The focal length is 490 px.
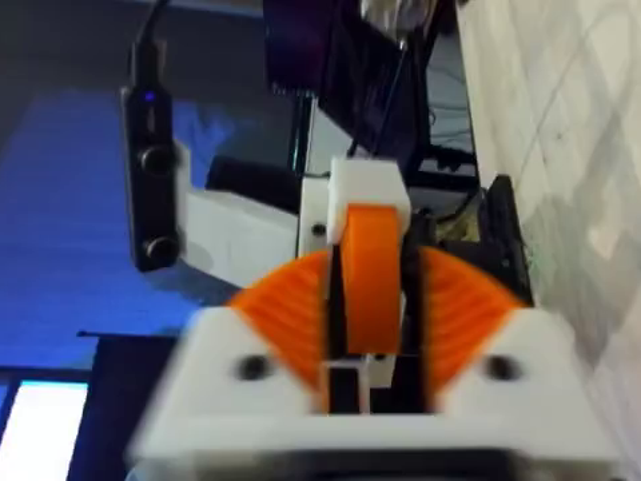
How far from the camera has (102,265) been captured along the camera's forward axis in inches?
95.95

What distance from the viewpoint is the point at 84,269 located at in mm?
2424

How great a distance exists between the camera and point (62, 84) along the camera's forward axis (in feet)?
8.89

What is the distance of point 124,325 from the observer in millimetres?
2361

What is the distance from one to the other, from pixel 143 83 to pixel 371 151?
872mm

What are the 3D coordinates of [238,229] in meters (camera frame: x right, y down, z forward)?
(-0.051, -0.007, 0.313)

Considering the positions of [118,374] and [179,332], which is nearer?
[118,374]

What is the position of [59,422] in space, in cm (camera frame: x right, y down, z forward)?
(-112.0, 78.8, 223.4)

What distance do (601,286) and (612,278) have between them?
12 millimetres

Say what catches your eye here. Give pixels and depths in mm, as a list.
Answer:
- holder (366,181): 226 mm

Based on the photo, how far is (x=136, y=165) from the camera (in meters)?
0.31

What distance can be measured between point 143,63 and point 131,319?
226.4 cm

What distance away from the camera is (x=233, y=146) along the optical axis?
2.58m

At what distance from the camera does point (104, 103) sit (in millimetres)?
2697

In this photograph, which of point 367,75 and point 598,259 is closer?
point 598,259

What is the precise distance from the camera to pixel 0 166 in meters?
2.55

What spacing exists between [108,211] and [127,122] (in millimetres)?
2404

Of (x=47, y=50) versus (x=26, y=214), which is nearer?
(x=26, y=214)
